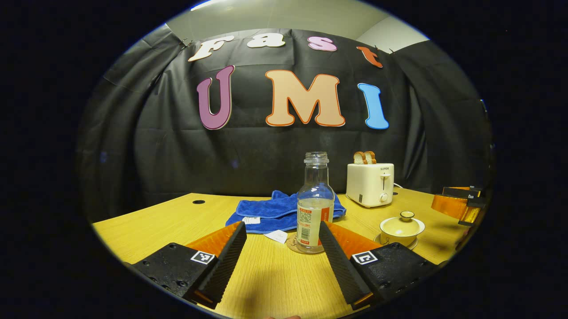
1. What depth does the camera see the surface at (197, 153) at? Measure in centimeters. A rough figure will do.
Maybe 57 centimeters.
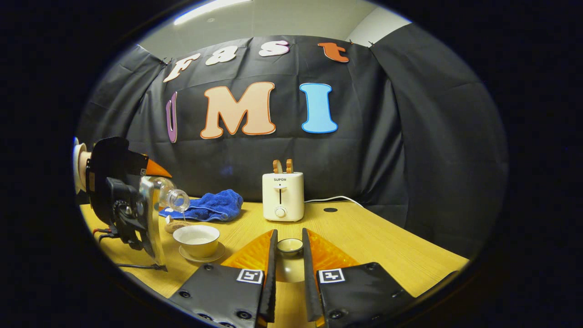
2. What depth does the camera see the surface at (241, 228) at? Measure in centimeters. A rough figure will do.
Maybe 38 centimeters.
